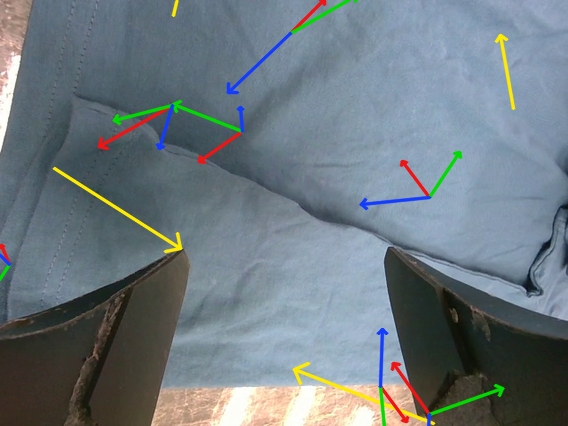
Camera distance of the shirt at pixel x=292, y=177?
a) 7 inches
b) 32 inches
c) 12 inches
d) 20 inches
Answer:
a
